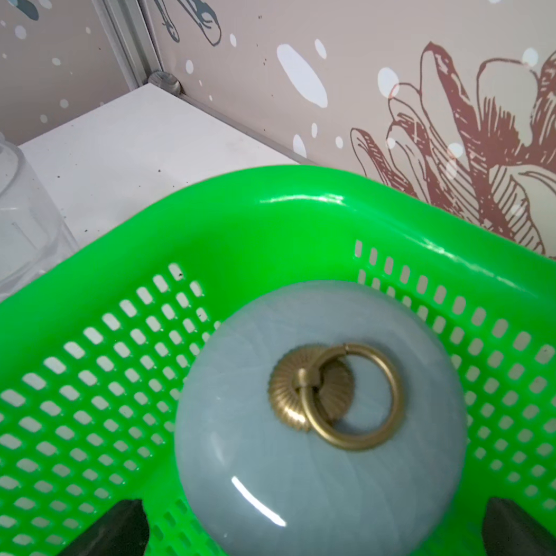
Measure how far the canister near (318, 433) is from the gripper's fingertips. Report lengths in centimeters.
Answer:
3.2 centimeters
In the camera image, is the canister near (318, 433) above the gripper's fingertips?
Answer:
yes
